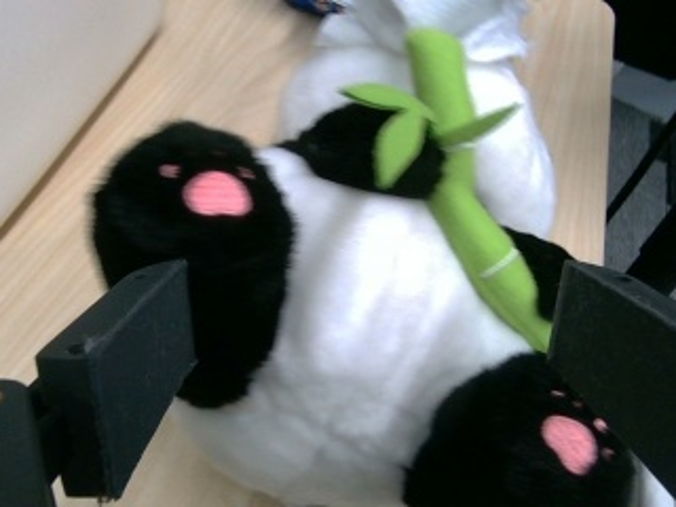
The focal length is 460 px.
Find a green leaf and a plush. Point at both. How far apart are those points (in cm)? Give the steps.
Green leaf: pixel (398, 142), depth ≈ 14.2 cm
Plush: pixel (372, 393), depth ≈ 13.0 cm
Gap across the image ≈ 7.5 cm
Depth gap = 14.2 − 13.0 = 1.2 cm
Straight-line distance = √(gap across the image² + depth gap²) = √(7.5² + 1.2²) = 7.6 cm
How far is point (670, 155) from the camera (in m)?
1.34
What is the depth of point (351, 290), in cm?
12.9
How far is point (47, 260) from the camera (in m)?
0.24
